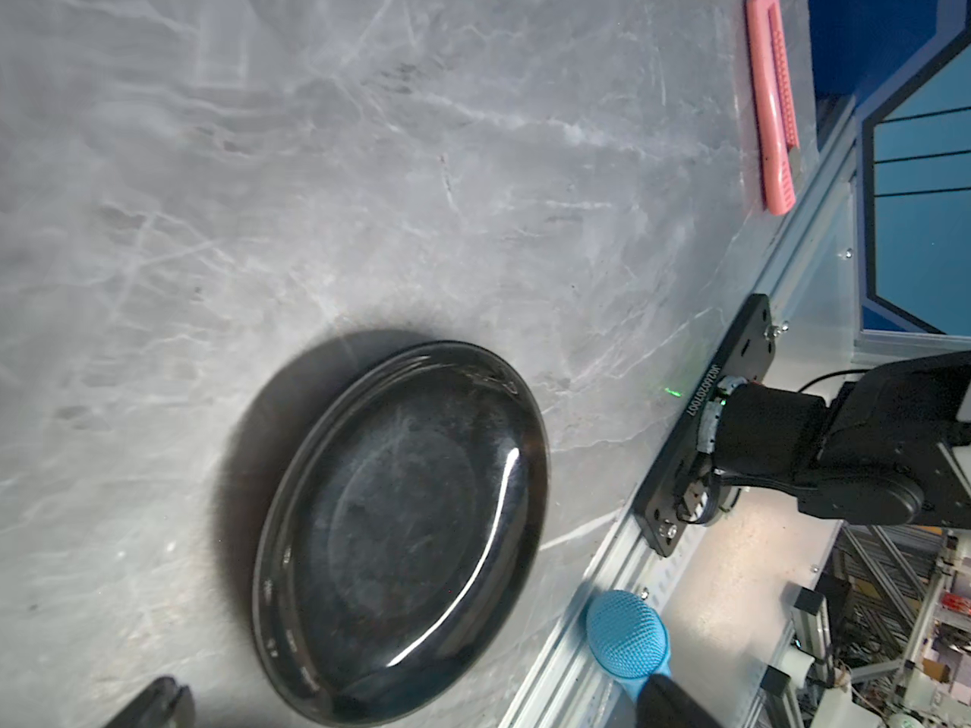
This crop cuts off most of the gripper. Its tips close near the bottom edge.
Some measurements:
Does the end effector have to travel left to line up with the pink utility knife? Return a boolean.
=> False
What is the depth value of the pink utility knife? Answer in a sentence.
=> It's about 30.6 centimetres away.
